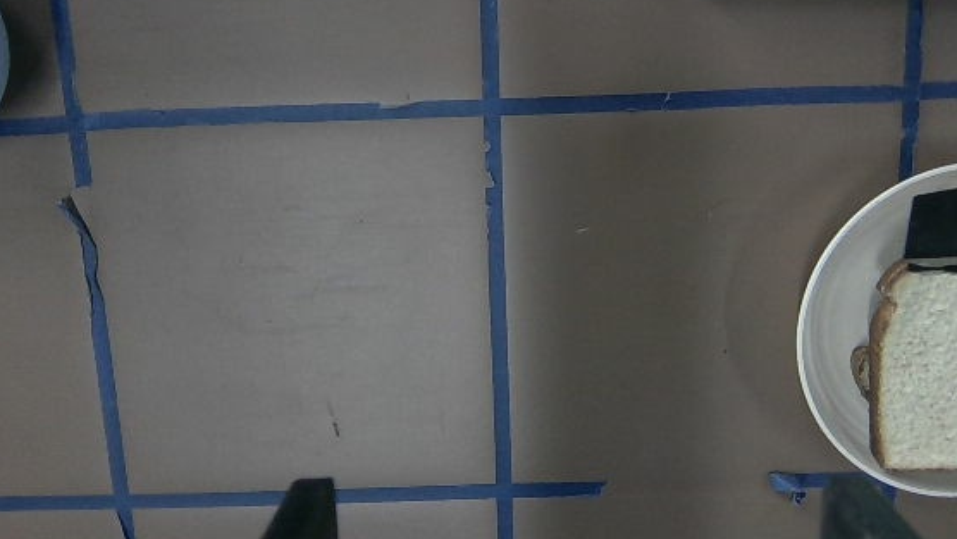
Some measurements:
Tell me whether the plate at (833, 364) sits left of the fingers. (Y/N)
Answer: N
would 50 cm of forward travel leave the gripper short of the plate at (833, 364)
(Y/N)
Answer: N
